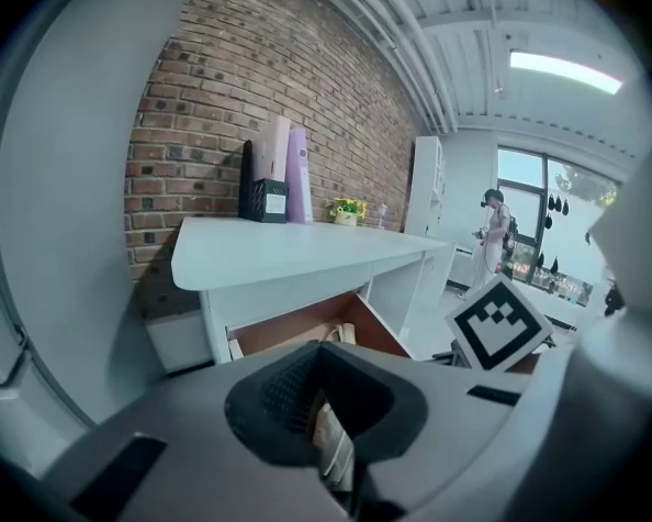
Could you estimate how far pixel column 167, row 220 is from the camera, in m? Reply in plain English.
Pixel column 167, row 220 sits 0.440 m from the camera.

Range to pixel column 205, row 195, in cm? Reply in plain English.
In this image, the depth of pixel column 205, row 195 is roughly 51.9 cm.

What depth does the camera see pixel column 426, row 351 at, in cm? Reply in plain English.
From the viewpoint of this photo, pixel column 426, row 351 is 116.9 cm away.

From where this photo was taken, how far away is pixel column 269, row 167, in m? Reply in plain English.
Pixel column 269, row 167 appears at a camera distance of 0.448 m.

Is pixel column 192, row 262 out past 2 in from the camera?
yes

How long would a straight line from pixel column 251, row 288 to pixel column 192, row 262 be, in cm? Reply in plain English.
Taking depth into account, pixel column 251, row 288 and pixel column 192, row 262 are 8.4 cm apart.

